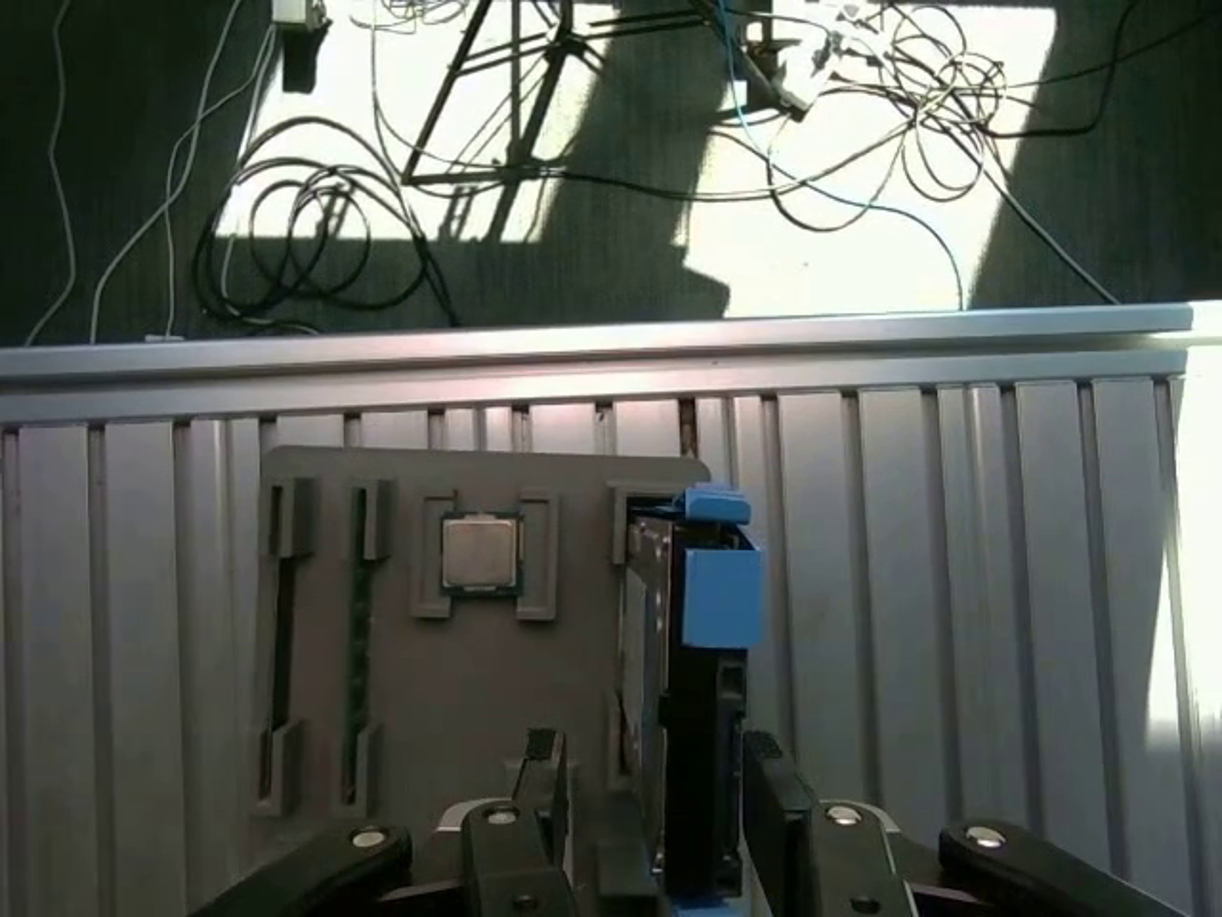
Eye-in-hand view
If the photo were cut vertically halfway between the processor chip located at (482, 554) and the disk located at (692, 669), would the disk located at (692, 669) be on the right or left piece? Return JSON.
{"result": "right"}

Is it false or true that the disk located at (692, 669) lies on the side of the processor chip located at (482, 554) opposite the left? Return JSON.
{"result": "true"}

